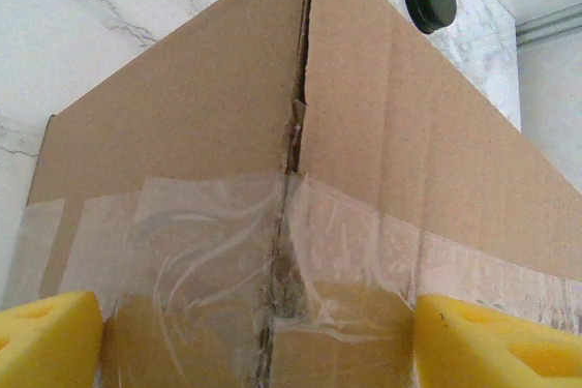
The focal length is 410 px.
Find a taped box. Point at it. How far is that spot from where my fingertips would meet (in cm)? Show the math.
Where the fingertips would meet: pixel (253, 317), depth ~ 9.5 cm
Taped box: pixel (288, 172), depth ~ 7.1 cm
Ahead = object depth - fingertip depth = 7.1 - 9.5 = -2.4 cm
Right of the fingertips ~ 0.6 cm
Down from the fingertips ~ -3.3 cm
Total distance = sqrt(ahead**2 + right**2 + down**2) = sqrt((-2.4)**2 + 0.6**2 + (-3.3)**2) = 4.1 cm
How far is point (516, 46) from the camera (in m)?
0.691
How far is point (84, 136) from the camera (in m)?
0.150
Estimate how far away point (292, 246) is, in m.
0.070
